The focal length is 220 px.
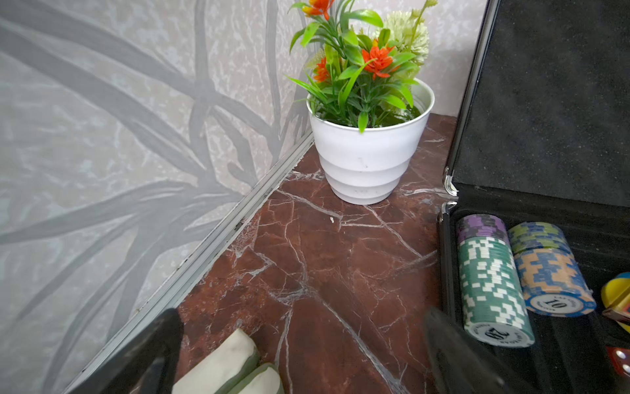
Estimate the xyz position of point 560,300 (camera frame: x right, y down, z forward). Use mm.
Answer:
(182, 72, 162)

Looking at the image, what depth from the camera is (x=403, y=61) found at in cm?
17.5

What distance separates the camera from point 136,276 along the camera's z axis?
263 millimetres

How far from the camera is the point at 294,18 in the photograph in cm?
37.4

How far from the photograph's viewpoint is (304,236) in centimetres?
26.3

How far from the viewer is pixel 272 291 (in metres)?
0.224

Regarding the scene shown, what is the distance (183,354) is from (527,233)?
0.261 metres

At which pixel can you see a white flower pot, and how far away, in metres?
[368, 160], 0.214 metres

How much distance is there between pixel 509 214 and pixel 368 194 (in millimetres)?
132

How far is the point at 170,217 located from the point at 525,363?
37.0 centimetres

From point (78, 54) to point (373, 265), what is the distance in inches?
12.35

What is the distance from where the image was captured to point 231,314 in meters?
0.214

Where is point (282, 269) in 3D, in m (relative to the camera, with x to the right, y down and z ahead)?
(-0.034, 0.074, 0.238)

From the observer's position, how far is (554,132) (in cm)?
19.8

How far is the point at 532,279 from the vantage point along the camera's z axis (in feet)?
0.559

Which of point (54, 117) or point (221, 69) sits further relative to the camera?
point (221, 69)

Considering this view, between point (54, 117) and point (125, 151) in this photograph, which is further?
point (125, 151)

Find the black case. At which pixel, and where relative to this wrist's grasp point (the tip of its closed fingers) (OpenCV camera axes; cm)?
(546, 102), offset (20.5, -12.8, 9.8)

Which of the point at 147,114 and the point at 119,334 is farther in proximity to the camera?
the point at 119,334
